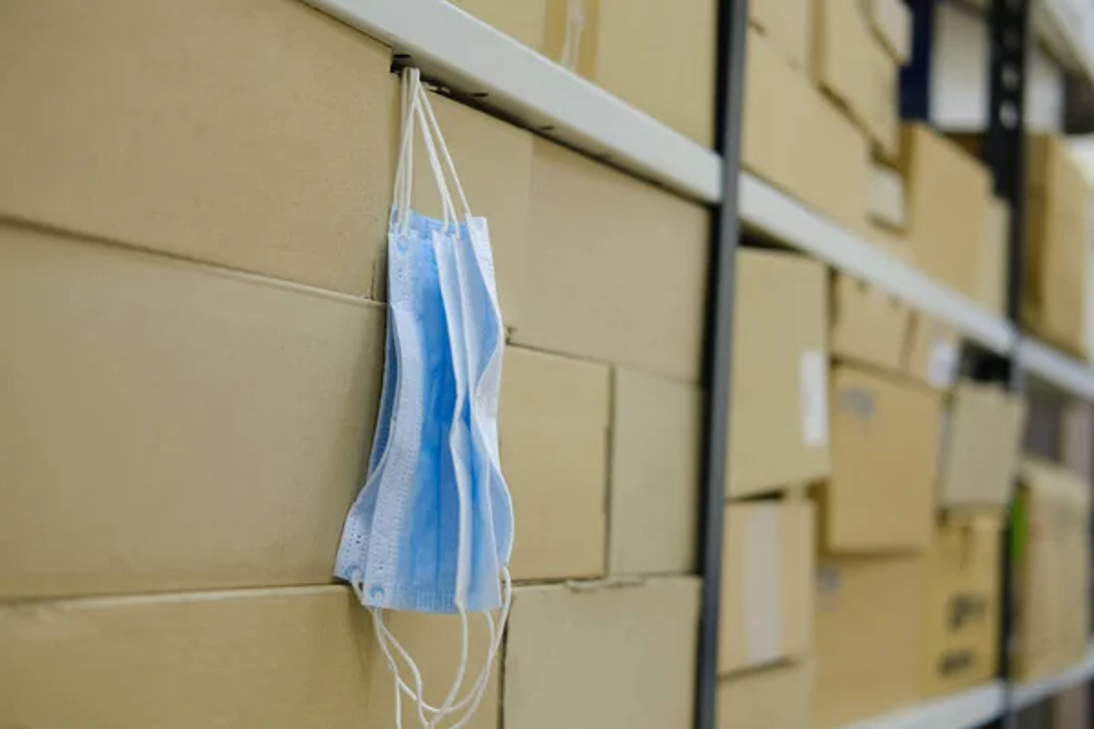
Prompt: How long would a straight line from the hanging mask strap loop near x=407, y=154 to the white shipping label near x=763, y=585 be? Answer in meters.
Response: About 0.431 meters

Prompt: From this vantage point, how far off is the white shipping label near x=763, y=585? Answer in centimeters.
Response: About 120.0 centimeters

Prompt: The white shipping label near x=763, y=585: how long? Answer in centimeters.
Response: About 10.3 centimeters

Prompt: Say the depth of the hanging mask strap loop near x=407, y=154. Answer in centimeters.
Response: About 91.6 centimeters

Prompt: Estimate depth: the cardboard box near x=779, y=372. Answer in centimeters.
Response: About 121.9 centimeters

